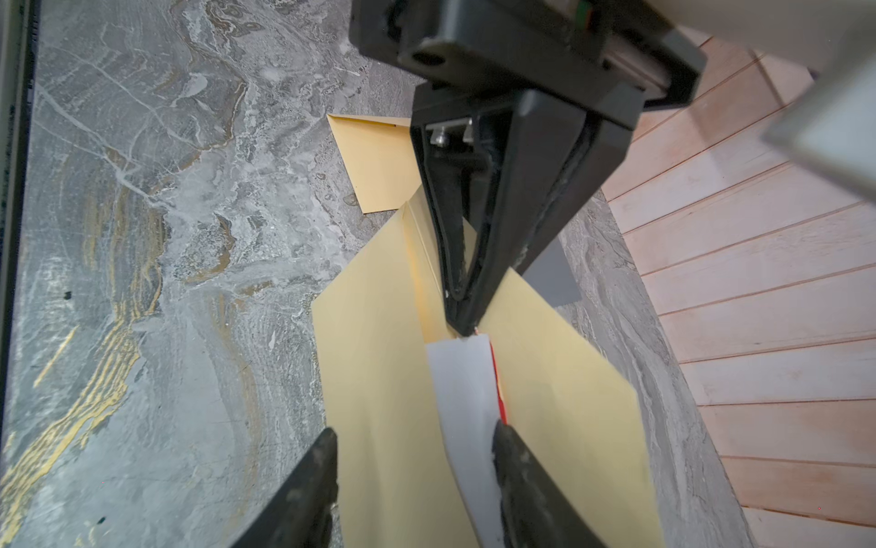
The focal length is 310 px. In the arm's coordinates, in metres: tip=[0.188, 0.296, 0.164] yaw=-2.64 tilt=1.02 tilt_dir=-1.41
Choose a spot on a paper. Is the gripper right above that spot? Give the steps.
Paper: pixel (372, 139)
Where the gripper would land: (319, 439)
Offset right in the picture ≈ 0.012 m
Offset up in the picture ≈ 0.270 m
Picture right, in the arm's axes = (cos(yaw), sin(yaw)) = (cos(-2.64), sin(-2.64)) = (-0.877, -0.481)
Picture up, in the arm's axes = (-sin(yaw), cos(yaw)) = (0.481, -0.877)
Move = offset right × picture right + offset up × picture up = 0.012 × (-0.877, -0.481) + 0.270 × (0.481, -0.877) = (0.119, -0.243) m
Goal = tip + move = (0.188, 0.296) + (0.119, -0.243) = (0.307, 0.053) m
Distance to move = √(0.119² + (-0.243)²) = 0.271 m
Lined up (within 0.02 m)? 0.271 ≥ 0.02, so no
